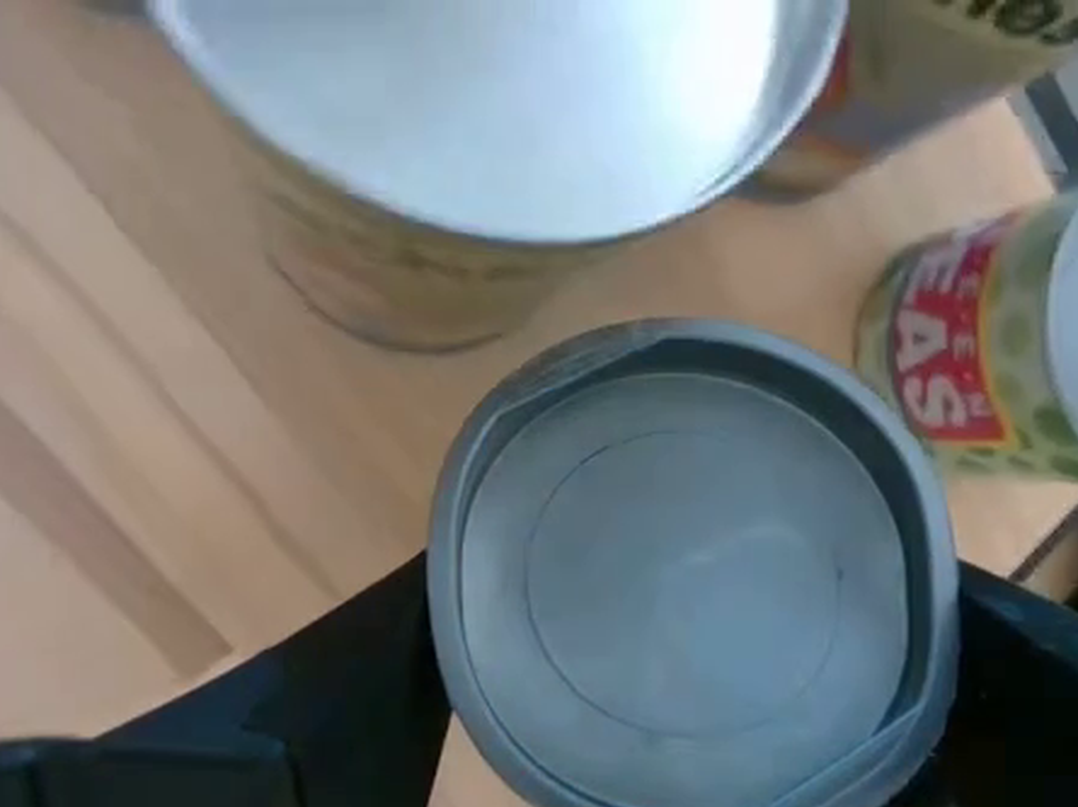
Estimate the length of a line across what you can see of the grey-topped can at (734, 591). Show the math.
True span ≈ 6.0 cm
Edges: (427, 591), (955, 591)
Apparent span = 955 - 427 = 528 px
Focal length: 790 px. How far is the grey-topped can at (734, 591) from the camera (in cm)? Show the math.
Distance from the camera = focal length * true span / apparent span = 790 * 6.0 / 528 = 9.0 cm
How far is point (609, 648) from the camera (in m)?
0.10
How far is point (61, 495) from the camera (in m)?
0.19
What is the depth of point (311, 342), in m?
0.20
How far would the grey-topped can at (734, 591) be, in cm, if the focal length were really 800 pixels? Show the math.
Distance from the camera = focal length * true span / apparent span = 800 * 6.0 / 528 = 9.1 cm
